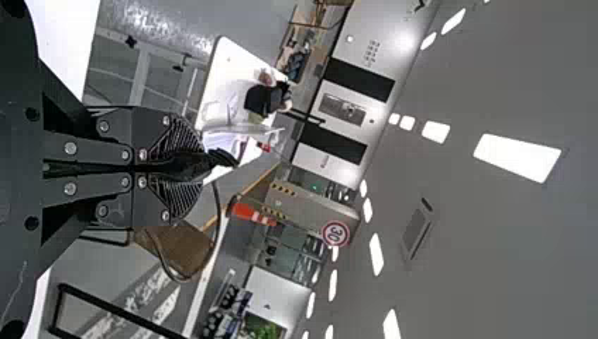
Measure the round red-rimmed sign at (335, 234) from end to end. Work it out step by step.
Real size ≈ 45.8 cm
Opposite edges: (322, 234), (349, 234)
Size in pixels = 349 - 322 = 27 px
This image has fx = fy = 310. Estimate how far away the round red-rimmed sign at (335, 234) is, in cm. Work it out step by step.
Depth = focal length × real size / size in pixels = 310 × 45.8 / 27 = 525.9 cm
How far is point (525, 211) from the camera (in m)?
2.277
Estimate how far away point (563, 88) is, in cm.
239.7
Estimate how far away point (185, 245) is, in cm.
175.6
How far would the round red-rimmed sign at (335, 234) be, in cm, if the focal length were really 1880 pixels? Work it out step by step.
Depth = focal length × real size / size in pixels = 1880 × 45.8 / 27 = 3189.0 cm
